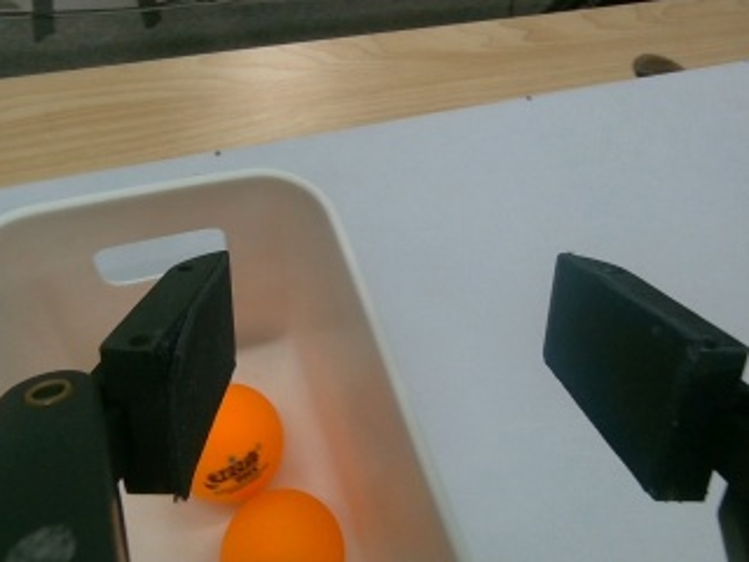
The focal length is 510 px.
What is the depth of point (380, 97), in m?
0.34
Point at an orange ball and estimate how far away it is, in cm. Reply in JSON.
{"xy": [282, 530], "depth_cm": 16.4}
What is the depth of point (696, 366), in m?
0.07
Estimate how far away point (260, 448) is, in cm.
17.6
